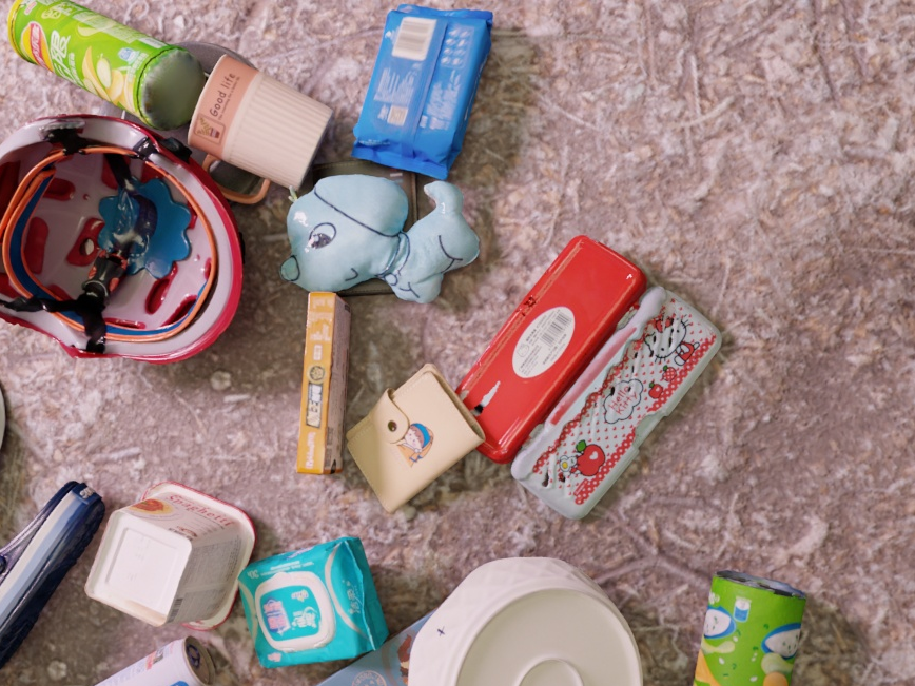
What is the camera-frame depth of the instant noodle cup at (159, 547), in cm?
83.2
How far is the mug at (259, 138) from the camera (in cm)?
85.5
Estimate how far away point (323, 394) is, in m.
0.822
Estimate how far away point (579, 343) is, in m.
0.773
